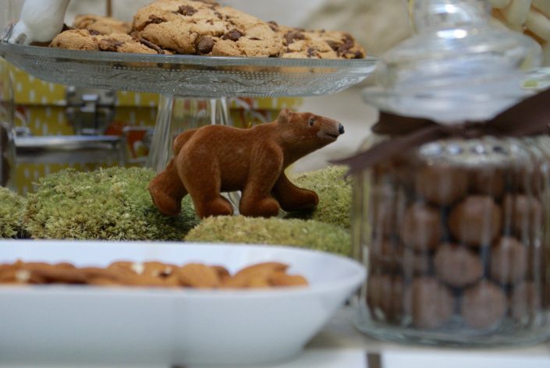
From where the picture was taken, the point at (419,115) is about 510 mm away.
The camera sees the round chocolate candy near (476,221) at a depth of 489 mm.
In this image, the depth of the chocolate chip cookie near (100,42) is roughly 721 mm.
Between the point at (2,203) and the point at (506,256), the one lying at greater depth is the point at (2,203).
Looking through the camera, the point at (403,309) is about 498 mm away.
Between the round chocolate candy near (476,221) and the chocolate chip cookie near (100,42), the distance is 302 mm.
